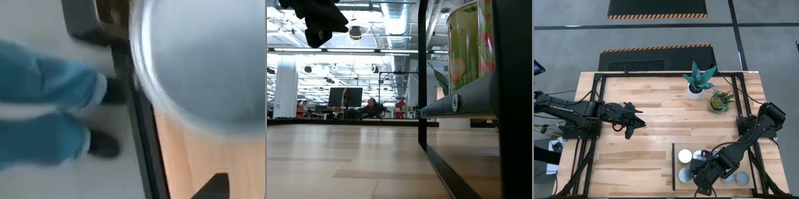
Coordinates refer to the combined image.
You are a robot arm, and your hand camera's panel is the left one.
**Question:** What's the camera depth reading for point column 173, row 90?
A: 0.110 metres
B: 0.337 metres
C: 0.192 metres
**Answer:** A: 0.110 metres

**Question:** Estimate the camera's range to point column 201, row 76.
A: 0.040 metres
B: 0.172 metres
C: 0.065 metres
D: 0.106 metres
**Answer:** D: 0.106 metres

**Question:** Would point column 117, row 97 be more than 0.8 metres from the camera in this shot?
A: Yes
B: No
**Answer:** A: Yes

**Question:** distance camera point column 32, row 190
A: 0.722 metres
B: 1.449 metres
C: 2.905 metres
**Answer:** B: 1.449 metres

**Question:** Relative to the camera, is point column 149, row 108 nearer than point column 158, row 44?
A: Yes
B: No
**Answer:** B: No

